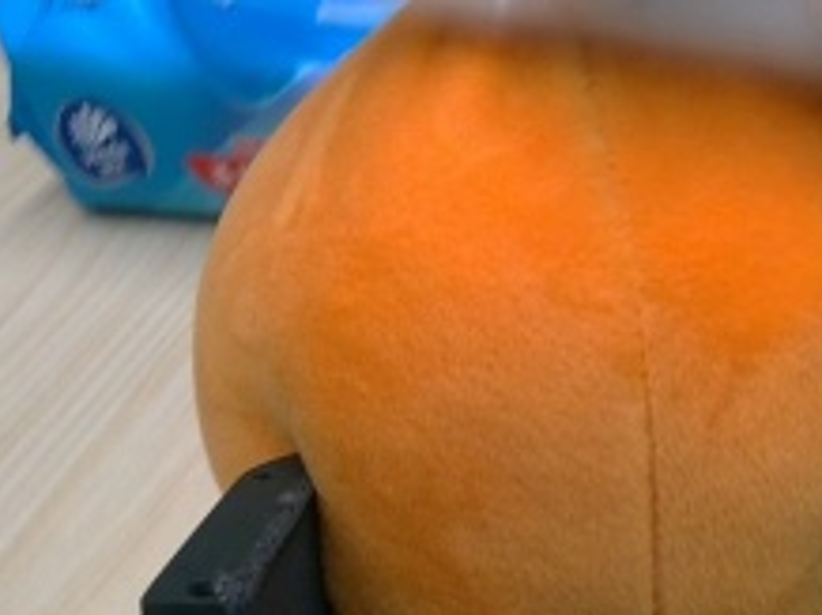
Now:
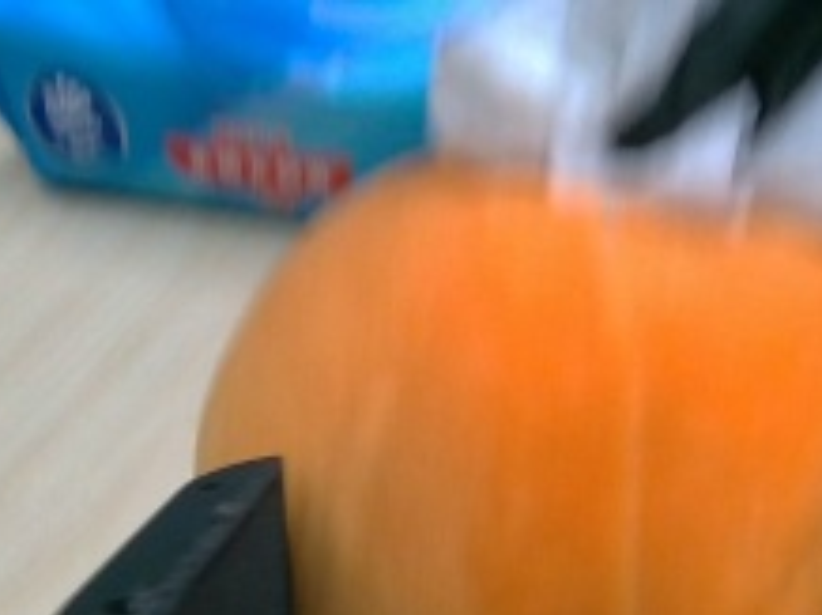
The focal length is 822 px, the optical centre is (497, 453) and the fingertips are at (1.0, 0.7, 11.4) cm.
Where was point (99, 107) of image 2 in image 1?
[125, 133]
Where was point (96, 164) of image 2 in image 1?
[123, 187]
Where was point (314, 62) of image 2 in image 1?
[318, 61]
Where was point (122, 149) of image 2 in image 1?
[147, 171]
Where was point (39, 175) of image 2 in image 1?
[78, 205]
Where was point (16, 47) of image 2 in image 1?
[43, 77]
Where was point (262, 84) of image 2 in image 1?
[270, 89]
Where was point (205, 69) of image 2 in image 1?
[215, 82]
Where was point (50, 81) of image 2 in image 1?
[78, 111]
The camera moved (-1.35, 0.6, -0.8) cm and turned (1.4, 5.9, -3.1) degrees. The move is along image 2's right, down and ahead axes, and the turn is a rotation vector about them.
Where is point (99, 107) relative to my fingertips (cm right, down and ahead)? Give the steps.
Match in image 1: (125, 133)
Lens distortion: small
Without the rotation = (125, 133) rotated by (-1.4, -5.9, 3.1) degrees = (41, 117)
Disparity in x = 41 - 99 = -58 px
Pixels from centre = 41 - 497 = -456 px
Depth = (focal length * move right - pixels from centre * move ahead) / disparity = (822 * (-1.35) - (-456) * (-0.8)) / (-58) = (-1109.7 - 364.8) / (-58) = -1474.5 / (-58) = 25.4 cm
Right of the camera ≈ -12.5 cm
Down from the camera ≈ -10.9 cm
Offset = (right, down, depth) - fingertips = (-12.5, -10.9, 25.4) - (1.0, 0.7, 11.4) = (-13.5, -11.6, 14.0) cm
Would closing now pinch that exact spot? no
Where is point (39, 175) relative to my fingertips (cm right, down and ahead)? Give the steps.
Match in image 1: (78, 205)
Lens distortion: small
Without the rotation = (78, 205) rotated by (-1.4, -5.9, 3.1) degrees = (-16, 187)
Disparity in x = -16 - 39 = -55 px
Pixels from centre = -16 - 497 = -513 px
Depth = (focal length * move right - pixels from centre * move ahead) / disparity = (822 * (-1.35) - (-513) * (-0.8)) / (-55) = (-1109.7 - 410.4) / (-55) = -1520.1 / (-55) = 27.6 cm
Right of the camera ≈ -15.6 cm
Down from the camera ≈ -9.4 cm
Offset = (right, down, depth) - fingertips = (-15.6, -9.4, 27.6) - (1.0, 0.7, 11.4) = (-16.6, -10.1, 16.2) cm
Would closing now pinch that exact spot? no
